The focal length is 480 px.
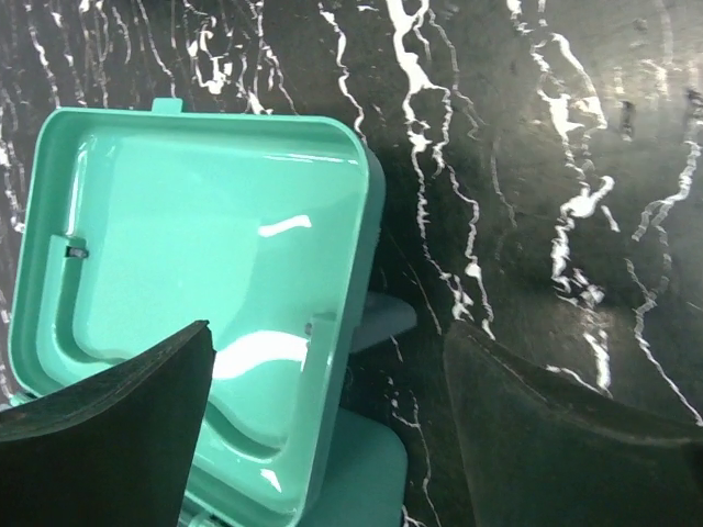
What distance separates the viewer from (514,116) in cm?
21.4

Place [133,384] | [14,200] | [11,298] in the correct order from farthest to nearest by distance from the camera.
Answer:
1. [11,298]
2. [14,200]
3. [133,384]

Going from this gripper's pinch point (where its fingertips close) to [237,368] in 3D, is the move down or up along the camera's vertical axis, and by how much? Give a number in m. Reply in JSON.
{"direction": "down", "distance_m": 0.027}

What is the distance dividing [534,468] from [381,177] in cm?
11.5

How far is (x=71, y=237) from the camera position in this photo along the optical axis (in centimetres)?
27.5

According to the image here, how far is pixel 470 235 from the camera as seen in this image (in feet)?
0.770

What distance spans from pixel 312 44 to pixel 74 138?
0.485 feet

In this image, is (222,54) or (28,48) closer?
(222,54)

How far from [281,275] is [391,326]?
0.056 m

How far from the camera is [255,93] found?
286 millimetres

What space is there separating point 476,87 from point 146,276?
0.625 ft

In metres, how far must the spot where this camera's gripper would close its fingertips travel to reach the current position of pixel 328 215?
0.061

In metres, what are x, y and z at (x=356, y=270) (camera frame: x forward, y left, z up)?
(0.170, -0.002, -0.003)

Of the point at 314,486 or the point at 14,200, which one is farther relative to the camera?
the point at 14,200

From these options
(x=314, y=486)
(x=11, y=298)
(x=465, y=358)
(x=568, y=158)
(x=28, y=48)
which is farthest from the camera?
(x=11, y=298)

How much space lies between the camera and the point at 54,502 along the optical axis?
63 millimetres

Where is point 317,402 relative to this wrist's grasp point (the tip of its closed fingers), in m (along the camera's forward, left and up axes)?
(0.029, 0.005, -0.032)

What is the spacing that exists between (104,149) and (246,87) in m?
0.091

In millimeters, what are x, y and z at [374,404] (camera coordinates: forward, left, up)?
(284, -13, -84)

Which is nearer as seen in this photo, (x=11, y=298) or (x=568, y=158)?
(x=568, y=158)

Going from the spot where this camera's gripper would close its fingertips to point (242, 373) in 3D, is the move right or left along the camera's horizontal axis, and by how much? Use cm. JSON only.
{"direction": "left", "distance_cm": 4.2}

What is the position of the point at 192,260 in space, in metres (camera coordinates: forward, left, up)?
(0.233, 0.079, 0.001)

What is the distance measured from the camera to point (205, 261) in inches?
9.01

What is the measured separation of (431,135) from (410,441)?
0.560ft

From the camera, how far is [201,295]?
230 mm

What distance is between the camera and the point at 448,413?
0.259 metres

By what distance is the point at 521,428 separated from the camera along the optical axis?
0.289 feet
